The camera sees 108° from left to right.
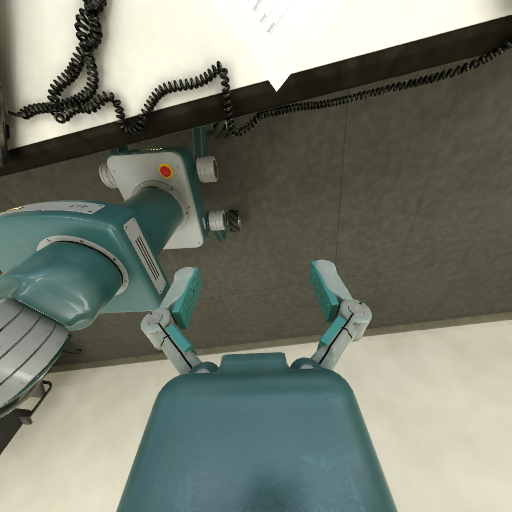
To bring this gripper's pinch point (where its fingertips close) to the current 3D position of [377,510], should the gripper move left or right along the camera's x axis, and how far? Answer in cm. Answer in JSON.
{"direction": "right", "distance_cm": 2.3}

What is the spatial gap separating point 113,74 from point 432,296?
243.9 centimetres

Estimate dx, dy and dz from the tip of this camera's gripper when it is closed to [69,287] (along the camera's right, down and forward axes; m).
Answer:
(-0.305, 0.041, 0.183)

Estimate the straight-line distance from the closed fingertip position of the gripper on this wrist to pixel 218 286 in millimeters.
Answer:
1539

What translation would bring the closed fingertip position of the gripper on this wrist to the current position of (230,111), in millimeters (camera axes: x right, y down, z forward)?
(-42, -255, 194)

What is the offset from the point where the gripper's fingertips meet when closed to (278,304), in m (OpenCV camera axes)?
(0.214, 0.450, 1.638)

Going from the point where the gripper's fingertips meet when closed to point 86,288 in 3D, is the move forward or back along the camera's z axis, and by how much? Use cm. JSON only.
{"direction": "forward", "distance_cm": 20.0}

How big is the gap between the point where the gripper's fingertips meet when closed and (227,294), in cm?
160.1

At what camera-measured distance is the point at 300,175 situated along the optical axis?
3.523 ft

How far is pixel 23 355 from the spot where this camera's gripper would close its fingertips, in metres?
0.34

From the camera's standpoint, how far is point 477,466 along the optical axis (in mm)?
1200

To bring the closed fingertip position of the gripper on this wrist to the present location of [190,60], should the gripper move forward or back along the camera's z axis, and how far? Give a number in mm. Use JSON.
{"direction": "forward", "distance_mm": 157}

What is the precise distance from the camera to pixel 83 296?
316 mm

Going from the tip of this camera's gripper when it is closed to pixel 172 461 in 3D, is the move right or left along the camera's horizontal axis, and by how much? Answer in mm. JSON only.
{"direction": "left", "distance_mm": 17}

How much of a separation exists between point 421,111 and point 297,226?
0.81 m

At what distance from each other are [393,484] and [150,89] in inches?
88.52

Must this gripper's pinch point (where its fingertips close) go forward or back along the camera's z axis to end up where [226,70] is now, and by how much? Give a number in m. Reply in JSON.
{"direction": "forward", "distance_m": 0.152}

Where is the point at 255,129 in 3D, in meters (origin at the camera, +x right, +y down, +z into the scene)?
(-0.003, -0.642, 0.940)

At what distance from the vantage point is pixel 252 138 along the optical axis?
0.96 metres

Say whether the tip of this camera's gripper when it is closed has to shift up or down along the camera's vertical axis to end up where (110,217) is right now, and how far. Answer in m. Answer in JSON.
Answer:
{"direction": "up", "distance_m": 0.082}
